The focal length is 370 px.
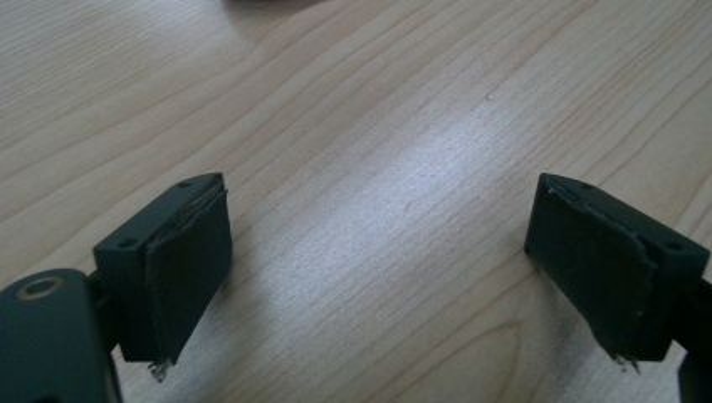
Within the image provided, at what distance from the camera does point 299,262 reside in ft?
0.340

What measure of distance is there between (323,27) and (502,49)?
69 millimetres

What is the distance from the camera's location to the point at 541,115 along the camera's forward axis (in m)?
0.125

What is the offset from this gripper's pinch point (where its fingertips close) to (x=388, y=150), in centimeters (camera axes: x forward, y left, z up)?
(0.7, -0.1, 1.9)

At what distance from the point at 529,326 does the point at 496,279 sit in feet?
0.047

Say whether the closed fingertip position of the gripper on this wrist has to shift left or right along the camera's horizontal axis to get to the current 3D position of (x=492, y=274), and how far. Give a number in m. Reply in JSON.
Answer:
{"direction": "right", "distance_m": 0.029}

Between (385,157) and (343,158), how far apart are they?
13 millimetres

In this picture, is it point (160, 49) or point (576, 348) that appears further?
point (160, 49)

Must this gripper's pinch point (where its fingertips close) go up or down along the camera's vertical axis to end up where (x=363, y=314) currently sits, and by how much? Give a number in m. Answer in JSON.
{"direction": "down", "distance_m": 0.028}

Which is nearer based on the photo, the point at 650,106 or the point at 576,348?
the point at 576,348

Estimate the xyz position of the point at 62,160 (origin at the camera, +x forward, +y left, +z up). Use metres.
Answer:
(0.116, 0.094, 0.013)

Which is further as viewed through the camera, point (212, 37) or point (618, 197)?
point (212, 37)

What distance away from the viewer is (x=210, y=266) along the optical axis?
0.270 feet

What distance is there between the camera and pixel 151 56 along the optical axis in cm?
13.4

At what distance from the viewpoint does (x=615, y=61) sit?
5.29 inches

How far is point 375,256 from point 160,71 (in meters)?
0.102

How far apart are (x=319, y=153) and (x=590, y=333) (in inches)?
3.63

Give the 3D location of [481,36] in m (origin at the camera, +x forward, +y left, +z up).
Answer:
(0.139, -0.048, 0.063)

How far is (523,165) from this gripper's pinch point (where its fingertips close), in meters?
0.046

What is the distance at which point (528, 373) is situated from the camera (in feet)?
0.302

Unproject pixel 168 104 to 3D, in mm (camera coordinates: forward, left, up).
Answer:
(125, 65, 33)

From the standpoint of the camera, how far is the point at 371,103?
0.126m

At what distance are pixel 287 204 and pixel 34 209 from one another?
0.077 meters

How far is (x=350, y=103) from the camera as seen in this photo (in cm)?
12.6

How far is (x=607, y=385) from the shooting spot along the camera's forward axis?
0.298 feet
